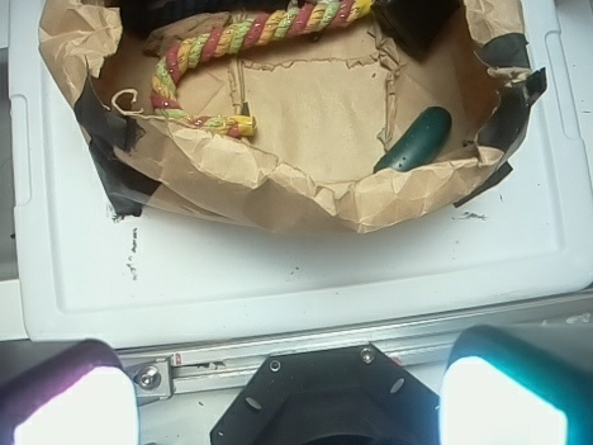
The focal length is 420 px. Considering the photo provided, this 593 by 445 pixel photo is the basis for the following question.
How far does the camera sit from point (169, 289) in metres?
0.28

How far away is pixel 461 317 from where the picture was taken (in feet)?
0.95

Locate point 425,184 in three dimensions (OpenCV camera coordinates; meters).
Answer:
(0.060, -0.018, 0.197)

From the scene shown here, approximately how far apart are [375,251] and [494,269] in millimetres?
85

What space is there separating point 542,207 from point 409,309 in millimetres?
122

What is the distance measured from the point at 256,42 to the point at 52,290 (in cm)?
22.4

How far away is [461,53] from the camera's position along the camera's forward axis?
0.30 meters

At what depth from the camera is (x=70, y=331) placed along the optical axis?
281mm

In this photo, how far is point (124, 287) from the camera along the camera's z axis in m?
0.28

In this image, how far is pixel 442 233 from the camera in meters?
0.29

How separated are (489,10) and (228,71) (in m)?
0.17

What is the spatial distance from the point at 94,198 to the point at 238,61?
14.2 cm

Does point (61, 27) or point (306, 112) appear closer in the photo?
point (61, 27)

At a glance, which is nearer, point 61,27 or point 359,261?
point 61,27

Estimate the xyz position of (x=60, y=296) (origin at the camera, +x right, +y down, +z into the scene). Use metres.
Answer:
(-0.166, 0.052, 0.282)

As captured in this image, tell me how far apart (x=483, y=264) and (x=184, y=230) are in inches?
8.26

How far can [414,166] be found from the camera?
27.4cm

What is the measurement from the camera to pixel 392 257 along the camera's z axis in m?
0.29

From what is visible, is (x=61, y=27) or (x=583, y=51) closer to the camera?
(x=61, y=27)

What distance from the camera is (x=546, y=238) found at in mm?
299

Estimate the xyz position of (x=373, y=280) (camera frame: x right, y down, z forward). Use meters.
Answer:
(0.053, 0.040, 0.291)
